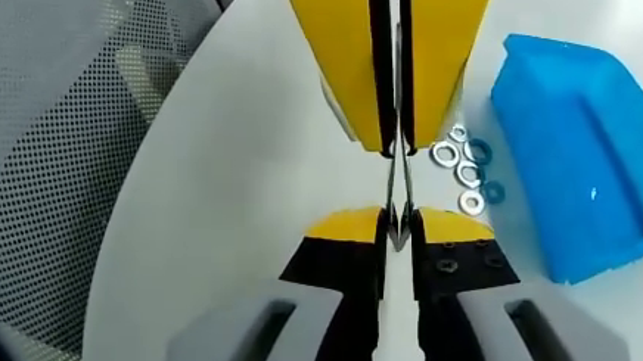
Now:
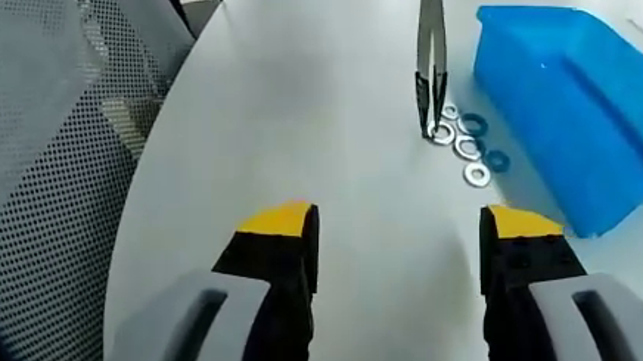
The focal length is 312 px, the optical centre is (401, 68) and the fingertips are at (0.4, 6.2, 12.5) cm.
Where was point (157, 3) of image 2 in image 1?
out of view
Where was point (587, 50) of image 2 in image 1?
[605, 96]
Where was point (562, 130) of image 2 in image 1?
[562, 179]
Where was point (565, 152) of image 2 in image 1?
[560, 200]
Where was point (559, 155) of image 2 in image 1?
[554, 198]
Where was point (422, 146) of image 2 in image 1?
[424, 165]
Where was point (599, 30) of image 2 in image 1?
[620, 76]
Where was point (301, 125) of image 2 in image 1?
[312, 122]
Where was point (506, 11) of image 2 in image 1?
[534, 42]
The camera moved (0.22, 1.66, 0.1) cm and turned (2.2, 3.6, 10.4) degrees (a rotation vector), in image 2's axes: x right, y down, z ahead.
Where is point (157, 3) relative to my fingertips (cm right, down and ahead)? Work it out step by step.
Match in image 1: out of view, so can't triangulate
Estimated depth ≈ 20.6 cm
Right of the camera ≈ -21.4 cm
Down from the camera ≈ -5.6 cm
From the fingertips = (right, down, depth) − fingertips = (-21.4, -5.6, 20.6) − (0.4, 6.2, 12.5) = (-21.8, -11.8, 8.1) cm
If I closed now, would that point be between the fingertips? no
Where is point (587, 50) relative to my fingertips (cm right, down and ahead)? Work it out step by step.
Match in image 1: (605, 96)
Lens distortion: significant, but it mostly cancels in the depth
Without the rotation = (605, 96) rotated by (-2.2, -3.6, -10.4) degrees = (581, 72)
Parallax in y = 72 − 50 = 22 px
Pixels from centre = 72 − 68 = 4 px
Depth = (focal length × move down − pixels from centre × move ahead) / parallax = (312 × 1.66 − 4 × 0.1) / 22 = (517.92 − 0.4) / 22 = 517.52 / 22 = 23.5 cm
Right of the camera ≈ 16.1 cm
Down from the camera ≈ -1.5 cm
From the fingertips = (right, down, depth) − fingertips = (16.1, -1.5, 23.5) − (0.4, 6.2, 12.5) = (15.7, -7.7, 11.0) cm
If I closed now, would that point be between the fingertips? no
